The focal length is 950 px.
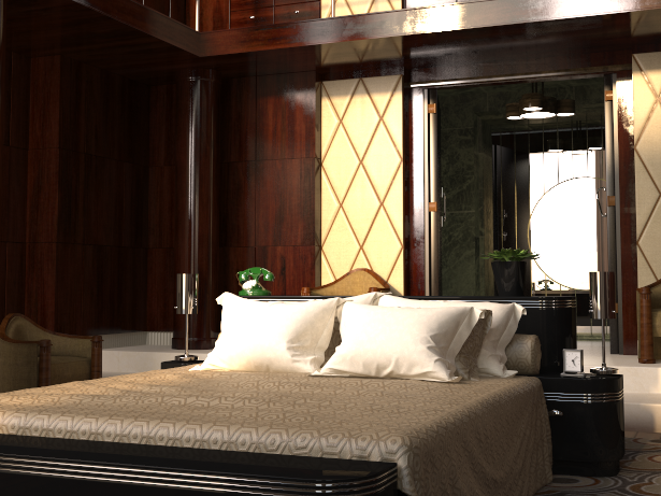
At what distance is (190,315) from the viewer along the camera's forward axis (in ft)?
21.2

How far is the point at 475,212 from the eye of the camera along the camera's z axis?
7881 mm

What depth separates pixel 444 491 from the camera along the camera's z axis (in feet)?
7.38

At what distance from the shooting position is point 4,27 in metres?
4.66

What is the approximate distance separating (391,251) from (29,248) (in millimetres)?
2374

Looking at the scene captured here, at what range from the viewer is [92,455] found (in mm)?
2138

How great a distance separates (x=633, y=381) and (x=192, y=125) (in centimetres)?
331

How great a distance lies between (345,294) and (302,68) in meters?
1.58

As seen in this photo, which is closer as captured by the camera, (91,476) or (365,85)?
(91,476)

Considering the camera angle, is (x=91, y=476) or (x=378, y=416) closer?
(x=91, y=476)

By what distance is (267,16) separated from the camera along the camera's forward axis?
693 centimetres

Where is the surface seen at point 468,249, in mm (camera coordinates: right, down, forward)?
(1134, 7, 7872)

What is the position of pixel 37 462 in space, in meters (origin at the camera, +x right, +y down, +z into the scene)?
(-0.65, 0.47, 2.13)

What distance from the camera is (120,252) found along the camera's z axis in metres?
6.73

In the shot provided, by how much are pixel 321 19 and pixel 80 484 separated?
4.30m

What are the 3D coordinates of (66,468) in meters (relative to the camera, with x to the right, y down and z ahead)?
(-0.58, 0.48, 2.10)

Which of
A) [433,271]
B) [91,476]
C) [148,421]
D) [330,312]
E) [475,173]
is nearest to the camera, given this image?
[91,476]

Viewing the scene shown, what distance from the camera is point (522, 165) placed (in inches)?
317

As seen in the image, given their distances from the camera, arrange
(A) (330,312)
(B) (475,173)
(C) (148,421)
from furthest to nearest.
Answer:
(B) (475,173) → (A) (330,312) → (C) (148,421)

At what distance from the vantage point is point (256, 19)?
6963mm

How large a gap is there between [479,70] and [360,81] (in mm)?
820

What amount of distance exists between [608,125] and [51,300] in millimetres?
3738

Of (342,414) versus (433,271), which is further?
(433,271)
